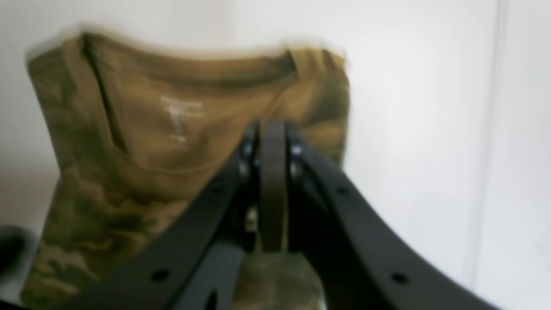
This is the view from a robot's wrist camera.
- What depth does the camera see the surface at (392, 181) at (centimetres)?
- 19.6 centimetres
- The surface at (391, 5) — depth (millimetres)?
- 197 millimetres
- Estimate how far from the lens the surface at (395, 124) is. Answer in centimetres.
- 19.6 centimetres
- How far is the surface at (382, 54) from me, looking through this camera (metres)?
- 0.199 metres
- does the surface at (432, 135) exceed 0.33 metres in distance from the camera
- no
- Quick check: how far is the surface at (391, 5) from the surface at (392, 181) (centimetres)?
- 11.2 centimetres
